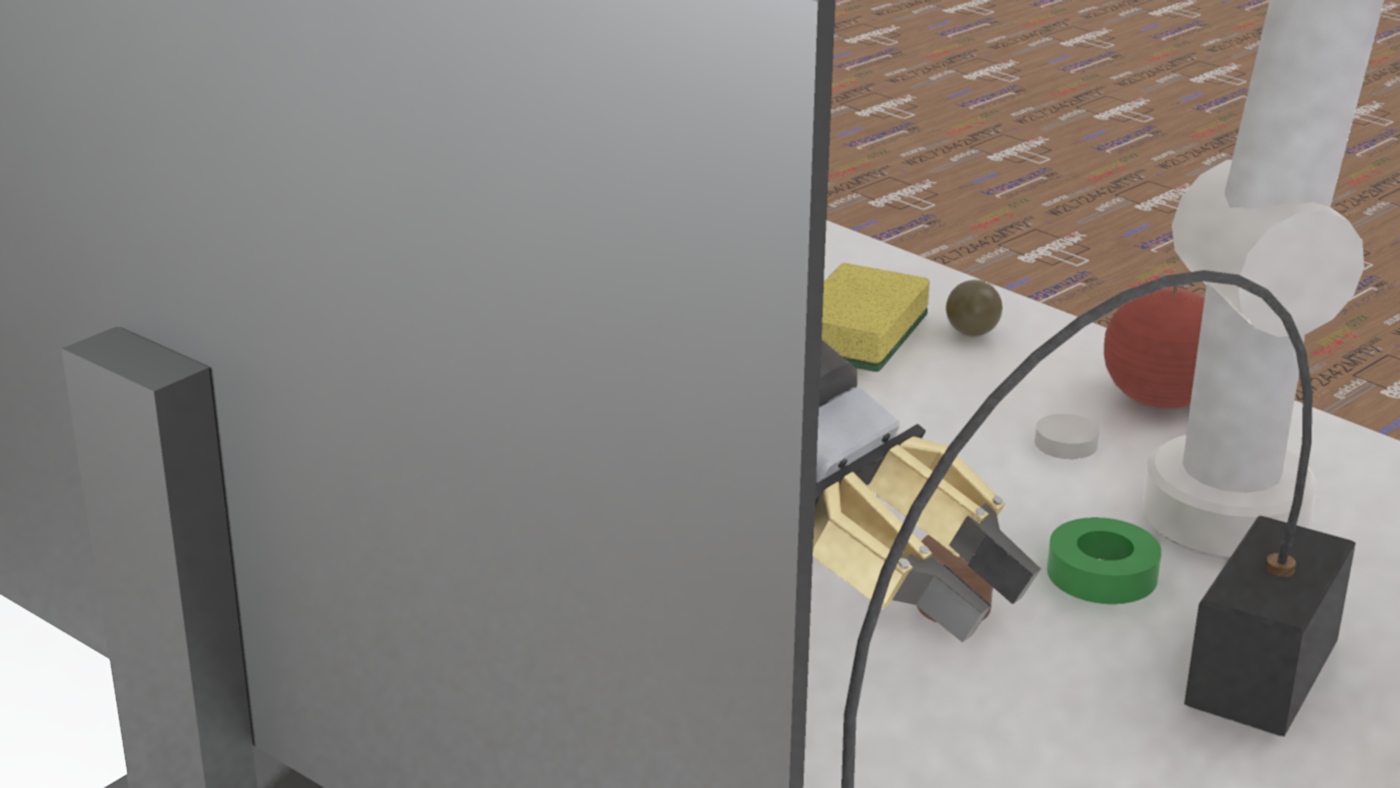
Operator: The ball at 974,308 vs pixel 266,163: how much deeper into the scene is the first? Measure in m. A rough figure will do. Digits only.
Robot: 0.7
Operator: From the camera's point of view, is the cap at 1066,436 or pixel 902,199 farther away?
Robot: pixel 902,199
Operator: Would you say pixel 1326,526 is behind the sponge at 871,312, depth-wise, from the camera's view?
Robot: No.
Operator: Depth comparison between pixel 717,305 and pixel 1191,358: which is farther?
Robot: pixel 1191,358
